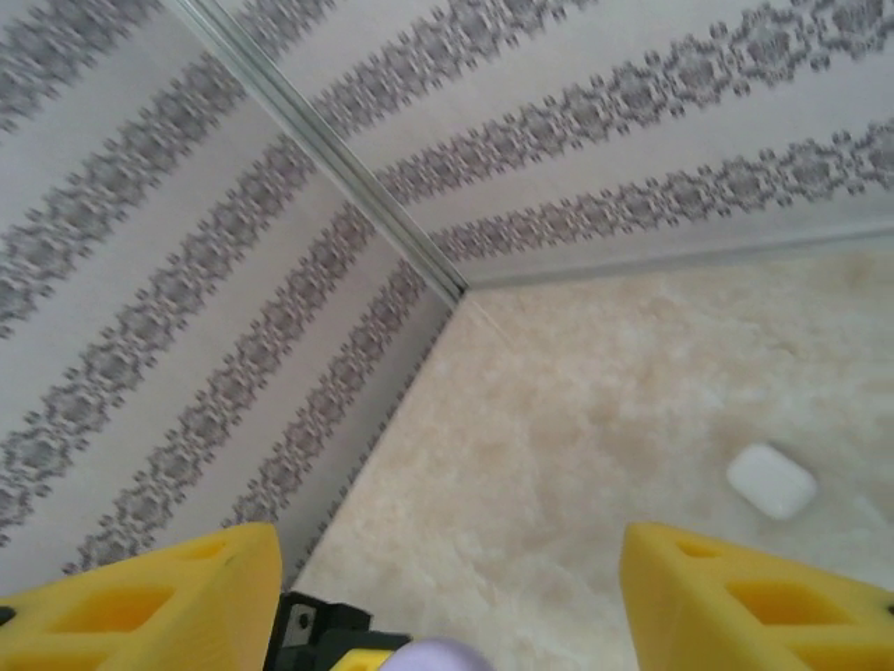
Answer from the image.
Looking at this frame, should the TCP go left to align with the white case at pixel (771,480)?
no
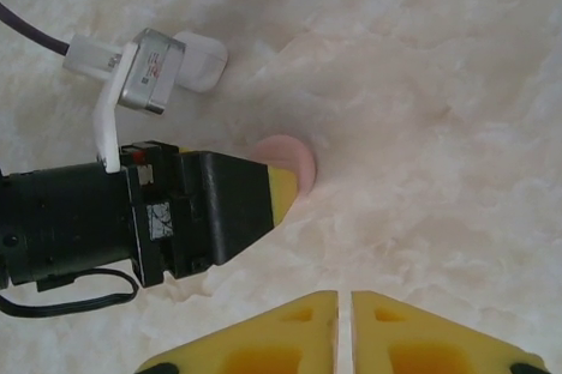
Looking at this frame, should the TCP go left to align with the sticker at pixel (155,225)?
yes
